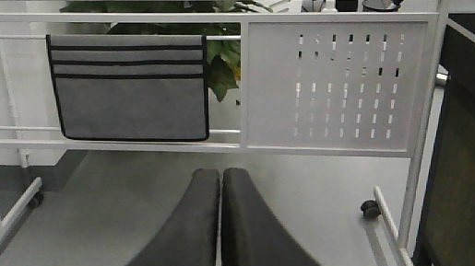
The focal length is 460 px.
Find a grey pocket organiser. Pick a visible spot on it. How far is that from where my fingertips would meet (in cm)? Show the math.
Where the fingertips would meet: at (218, 203), depth ≈ 12.0 cm
Grey pocket organiser: at (125, 88), depth ≈ 116.9 cm
Ahead = object depth - fingertip depth = 116.9 - 12.0 = 104.9 cm
Right of the fingertips ≈ -23.7 cm
Down from the fingertips ≈ -3.3 cm
Distance = sqrt(ahead^2 + right^2 + down^2) = sqrt(104.9^2 + (-23.7)^2 + (-3.3)^2) = 107.6 cm
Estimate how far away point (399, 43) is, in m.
1.078
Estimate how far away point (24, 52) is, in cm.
154.5
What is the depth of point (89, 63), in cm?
115.1
